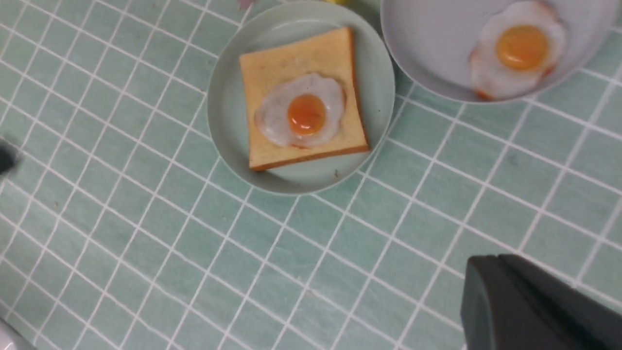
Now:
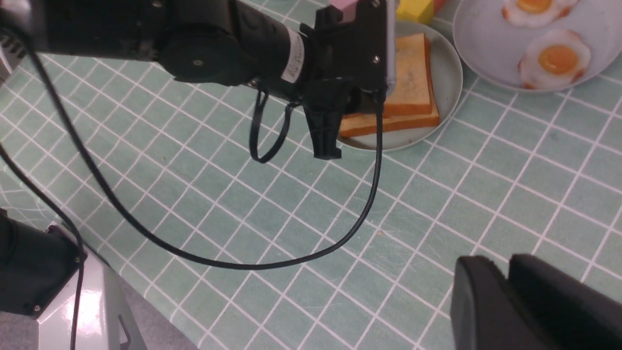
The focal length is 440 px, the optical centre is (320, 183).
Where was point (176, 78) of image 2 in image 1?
moved
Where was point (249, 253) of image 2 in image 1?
[166, 320]
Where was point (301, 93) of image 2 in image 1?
moved
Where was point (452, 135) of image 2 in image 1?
[387, 162]
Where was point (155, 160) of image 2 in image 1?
[47, 207]
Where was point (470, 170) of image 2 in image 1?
[409, 209]
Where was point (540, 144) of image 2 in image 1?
[494, 171]
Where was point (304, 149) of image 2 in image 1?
[213, 186]
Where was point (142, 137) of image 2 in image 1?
[28, 176]
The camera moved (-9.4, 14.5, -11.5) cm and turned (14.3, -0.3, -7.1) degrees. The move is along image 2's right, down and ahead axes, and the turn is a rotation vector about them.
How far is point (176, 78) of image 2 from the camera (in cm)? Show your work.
Match in image 1: it moved, so can't triangulate
Depth by eye ≈ 33.0 cm
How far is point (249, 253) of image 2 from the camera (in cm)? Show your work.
Match in image 1: (166, 320)
Lens distortion: small
Without the rotation = (166, 320) rotated by (-14.3, 0.3, 7.1) degrees = (126, 429)
Parallax in y = 429 - 253 = 176 px
Pixels from centre = 429 - 183 = 246 px
Depth = (focal length × move down - pixels from centre × move ahead) / parallax = (440 × 14.5 - 246 × (-11.5)) / 176 = (6380 - (-2829)) / 176 = 9209 / 176 = 52.3 cm
